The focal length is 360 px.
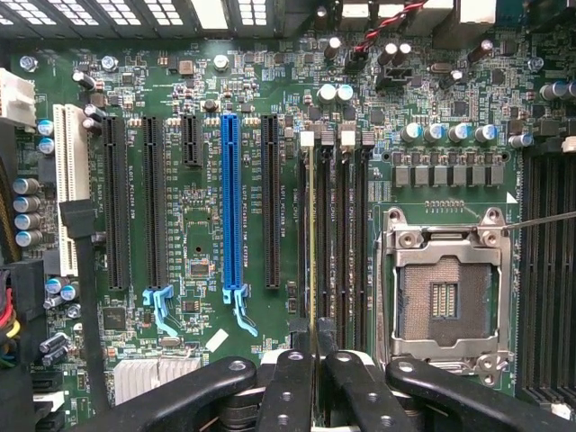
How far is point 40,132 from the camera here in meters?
0.181

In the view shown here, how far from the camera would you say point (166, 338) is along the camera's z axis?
196 millimetres

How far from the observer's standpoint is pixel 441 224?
197mm

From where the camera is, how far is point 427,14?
0.556 feet

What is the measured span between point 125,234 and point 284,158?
0.095 meters

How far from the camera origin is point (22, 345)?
6.95 inches

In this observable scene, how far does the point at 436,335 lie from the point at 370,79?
0.146 m

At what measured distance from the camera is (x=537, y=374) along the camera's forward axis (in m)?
0.201

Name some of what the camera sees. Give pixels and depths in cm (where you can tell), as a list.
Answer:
- yellow-green ram [312,235]
- green board [208,225]: 19.4 cm

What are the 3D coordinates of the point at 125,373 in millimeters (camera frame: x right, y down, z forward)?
(-87, 82, 189)

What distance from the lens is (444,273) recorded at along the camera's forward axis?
196mm

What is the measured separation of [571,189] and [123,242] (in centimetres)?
24.9

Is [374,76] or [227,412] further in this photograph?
[374,76]

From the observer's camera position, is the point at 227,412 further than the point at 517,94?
No

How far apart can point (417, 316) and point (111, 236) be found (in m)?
0.172

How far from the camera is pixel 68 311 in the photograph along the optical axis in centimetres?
19.1

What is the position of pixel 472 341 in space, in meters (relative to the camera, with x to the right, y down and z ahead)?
(0.104, 0.068, 0.198)
